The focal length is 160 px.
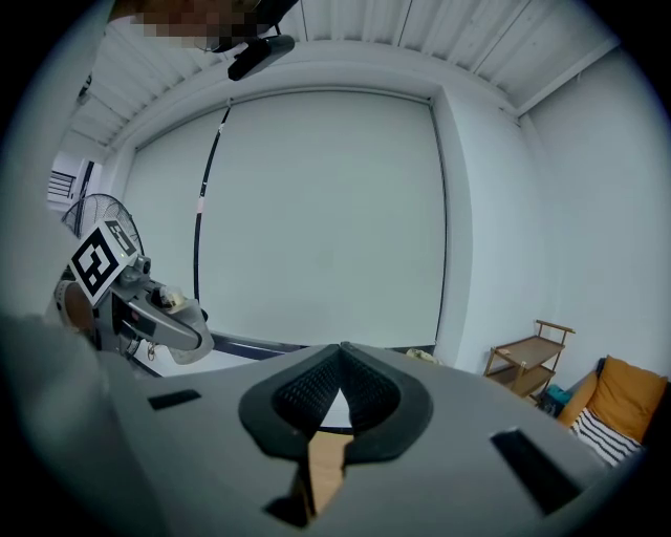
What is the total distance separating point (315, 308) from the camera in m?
0.927

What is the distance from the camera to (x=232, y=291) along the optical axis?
918 mm

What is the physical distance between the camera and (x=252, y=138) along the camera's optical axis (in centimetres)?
88.5

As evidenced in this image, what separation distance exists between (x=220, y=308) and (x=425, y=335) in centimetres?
139.7

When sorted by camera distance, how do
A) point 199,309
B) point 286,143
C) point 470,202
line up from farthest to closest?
point 286,143
point 470,202
point 199,309

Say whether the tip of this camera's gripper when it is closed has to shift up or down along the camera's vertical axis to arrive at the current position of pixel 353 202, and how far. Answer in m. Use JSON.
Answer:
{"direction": "up", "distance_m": 0.448}

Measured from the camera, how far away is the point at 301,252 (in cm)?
91.6

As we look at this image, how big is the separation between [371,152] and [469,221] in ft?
2.445

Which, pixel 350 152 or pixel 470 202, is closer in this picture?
pixel 470 202

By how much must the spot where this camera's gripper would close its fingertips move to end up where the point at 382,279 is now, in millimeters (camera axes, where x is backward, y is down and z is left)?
(-823, 13, -272)

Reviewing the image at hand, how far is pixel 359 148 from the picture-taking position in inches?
35.45

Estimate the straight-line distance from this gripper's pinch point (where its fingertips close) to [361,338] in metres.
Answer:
0.928

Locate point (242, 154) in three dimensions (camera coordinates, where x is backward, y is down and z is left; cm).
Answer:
(-88.9, -81.2, 67.8)

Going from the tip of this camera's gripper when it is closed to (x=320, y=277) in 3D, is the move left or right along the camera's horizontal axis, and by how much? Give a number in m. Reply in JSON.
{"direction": "left", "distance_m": 0.096}

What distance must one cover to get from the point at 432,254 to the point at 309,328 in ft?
2.975

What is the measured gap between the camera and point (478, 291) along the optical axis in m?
0.723

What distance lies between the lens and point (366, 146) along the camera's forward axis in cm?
90.1

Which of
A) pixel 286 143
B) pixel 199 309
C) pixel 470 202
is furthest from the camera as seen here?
pixel 286 143

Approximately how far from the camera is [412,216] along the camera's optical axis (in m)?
0.922

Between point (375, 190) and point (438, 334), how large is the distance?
1046mm

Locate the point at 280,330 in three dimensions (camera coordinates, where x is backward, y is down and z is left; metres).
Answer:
(-0.929, 0.393, 0.360)

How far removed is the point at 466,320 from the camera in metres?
0.730

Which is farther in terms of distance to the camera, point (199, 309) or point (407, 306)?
point (407, 306)

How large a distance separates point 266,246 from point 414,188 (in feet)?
3.326

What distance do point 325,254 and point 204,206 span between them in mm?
952

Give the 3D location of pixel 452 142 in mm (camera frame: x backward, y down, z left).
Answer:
(-773, -867, -785)
